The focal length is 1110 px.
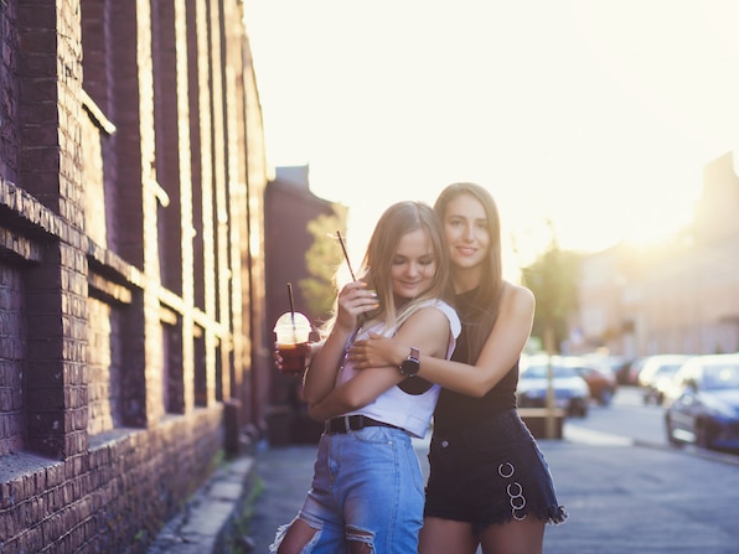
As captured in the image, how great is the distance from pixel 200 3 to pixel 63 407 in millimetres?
8024

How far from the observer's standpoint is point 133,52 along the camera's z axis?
6744mm

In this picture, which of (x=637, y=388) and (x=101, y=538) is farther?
(x=637, y=388)

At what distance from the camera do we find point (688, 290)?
5867cm

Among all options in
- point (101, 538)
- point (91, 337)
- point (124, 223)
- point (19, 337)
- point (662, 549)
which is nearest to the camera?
point (19, 337)

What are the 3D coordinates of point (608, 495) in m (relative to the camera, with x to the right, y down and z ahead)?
(2.49, 2.28, 11.62)

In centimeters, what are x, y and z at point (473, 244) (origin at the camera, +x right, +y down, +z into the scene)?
(38, -12, 403)

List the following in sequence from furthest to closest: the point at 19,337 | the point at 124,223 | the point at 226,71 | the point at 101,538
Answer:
the point at 226,71
the point at 124,223
the point at 101,538
the point at 19,337

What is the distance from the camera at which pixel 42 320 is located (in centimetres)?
412

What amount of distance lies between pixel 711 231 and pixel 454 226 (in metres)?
52.9

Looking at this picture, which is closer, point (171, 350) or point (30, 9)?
point (30, 9)

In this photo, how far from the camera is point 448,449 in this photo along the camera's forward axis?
4.08m

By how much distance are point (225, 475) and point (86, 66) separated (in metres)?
5.16

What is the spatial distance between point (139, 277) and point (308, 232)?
29.4 m

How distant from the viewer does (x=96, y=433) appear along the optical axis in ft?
18.8

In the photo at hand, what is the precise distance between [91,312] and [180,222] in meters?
3.35

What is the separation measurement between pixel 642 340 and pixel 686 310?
443 inches

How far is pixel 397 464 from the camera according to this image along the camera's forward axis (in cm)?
349

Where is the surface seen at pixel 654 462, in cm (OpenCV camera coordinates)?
(395, 258, 1546)

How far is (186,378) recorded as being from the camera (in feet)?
28.9

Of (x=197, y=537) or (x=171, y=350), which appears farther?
(x=171, y=350)

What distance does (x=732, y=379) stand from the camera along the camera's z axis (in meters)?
18.4

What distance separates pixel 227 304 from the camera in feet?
45.6
